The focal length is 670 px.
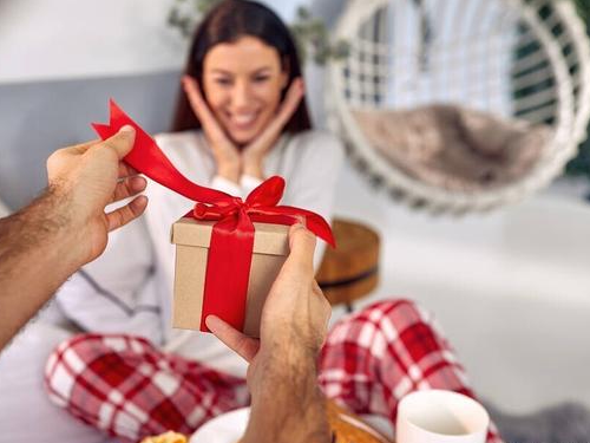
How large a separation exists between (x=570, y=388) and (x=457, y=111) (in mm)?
1699

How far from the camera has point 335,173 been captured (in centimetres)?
147

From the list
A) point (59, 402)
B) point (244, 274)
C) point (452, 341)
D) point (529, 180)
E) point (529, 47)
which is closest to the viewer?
point (244, 274)

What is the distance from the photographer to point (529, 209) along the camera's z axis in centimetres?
347

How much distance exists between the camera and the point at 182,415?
3.56ft

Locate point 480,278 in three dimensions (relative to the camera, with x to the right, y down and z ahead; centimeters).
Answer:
(72, 22, 260)

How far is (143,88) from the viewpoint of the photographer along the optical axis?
5.70 feet

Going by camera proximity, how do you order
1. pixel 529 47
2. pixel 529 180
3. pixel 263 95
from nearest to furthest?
1. pixel 263 95
2. pixel 529 180
3. pixel 529 47

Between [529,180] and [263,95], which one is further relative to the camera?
[529,180]

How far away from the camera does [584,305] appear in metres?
2.39

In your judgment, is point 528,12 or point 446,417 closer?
point 446,417

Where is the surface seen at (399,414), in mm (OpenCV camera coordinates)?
(125, 230, 801)

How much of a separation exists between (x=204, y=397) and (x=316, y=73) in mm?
1848

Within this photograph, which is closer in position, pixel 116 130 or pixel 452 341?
pixel 116 130

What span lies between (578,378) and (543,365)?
104mm

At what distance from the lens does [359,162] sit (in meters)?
2.42

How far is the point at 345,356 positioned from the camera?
45.9 inches

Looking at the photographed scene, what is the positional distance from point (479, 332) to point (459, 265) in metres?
0.58

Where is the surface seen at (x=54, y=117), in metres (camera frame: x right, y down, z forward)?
(-0.55, -0.24, 1.52)

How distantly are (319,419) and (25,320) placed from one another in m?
0.25

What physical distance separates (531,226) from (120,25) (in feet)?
7.35

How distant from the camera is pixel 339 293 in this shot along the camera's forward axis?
1.50 m

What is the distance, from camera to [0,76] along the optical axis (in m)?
1.43
